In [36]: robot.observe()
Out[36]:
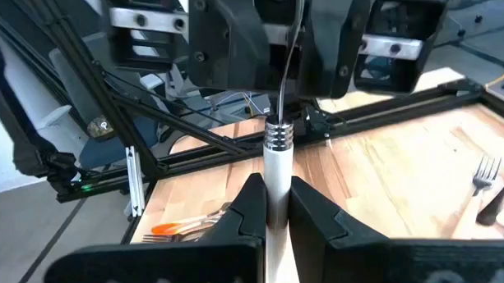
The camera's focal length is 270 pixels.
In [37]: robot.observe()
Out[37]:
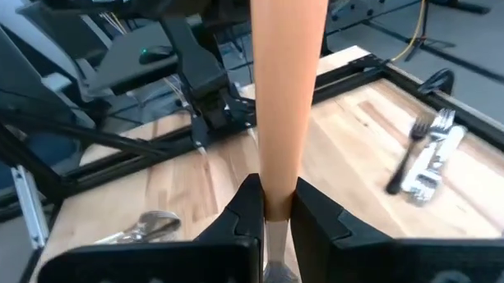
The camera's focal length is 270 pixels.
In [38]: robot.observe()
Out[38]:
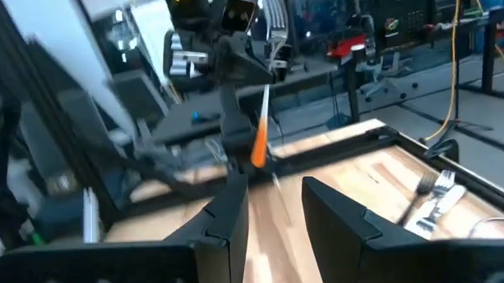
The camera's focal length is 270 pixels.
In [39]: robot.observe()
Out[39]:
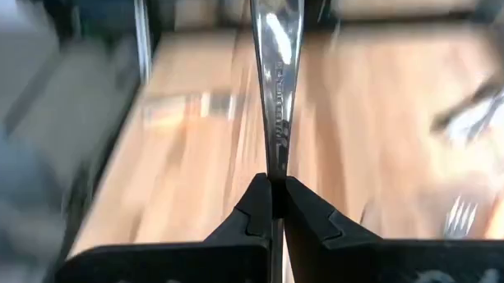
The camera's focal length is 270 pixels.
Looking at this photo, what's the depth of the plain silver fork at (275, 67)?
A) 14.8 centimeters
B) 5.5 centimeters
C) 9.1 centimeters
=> C
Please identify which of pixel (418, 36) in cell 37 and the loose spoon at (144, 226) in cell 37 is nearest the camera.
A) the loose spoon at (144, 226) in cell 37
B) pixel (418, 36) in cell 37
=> A
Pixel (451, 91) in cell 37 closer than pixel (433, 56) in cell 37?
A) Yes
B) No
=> A
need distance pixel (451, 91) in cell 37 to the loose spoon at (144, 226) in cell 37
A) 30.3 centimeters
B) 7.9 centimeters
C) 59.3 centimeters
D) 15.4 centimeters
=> C
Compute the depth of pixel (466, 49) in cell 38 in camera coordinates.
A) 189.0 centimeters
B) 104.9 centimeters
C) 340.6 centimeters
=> C
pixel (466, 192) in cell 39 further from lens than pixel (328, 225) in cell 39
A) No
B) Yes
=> B
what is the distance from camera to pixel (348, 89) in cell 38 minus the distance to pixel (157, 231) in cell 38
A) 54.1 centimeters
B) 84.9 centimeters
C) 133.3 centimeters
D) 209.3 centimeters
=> D
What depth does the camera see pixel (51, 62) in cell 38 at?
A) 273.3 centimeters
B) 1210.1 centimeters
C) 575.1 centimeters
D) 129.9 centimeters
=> A
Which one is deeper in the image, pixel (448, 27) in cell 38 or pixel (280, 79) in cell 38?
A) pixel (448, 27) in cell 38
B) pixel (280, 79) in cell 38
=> A
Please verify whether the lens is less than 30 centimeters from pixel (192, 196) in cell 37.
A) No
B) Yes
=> A
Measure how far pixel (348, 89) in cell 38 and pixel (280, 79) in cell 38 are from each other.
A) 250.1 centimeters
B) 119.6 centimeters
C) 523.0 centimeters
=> A
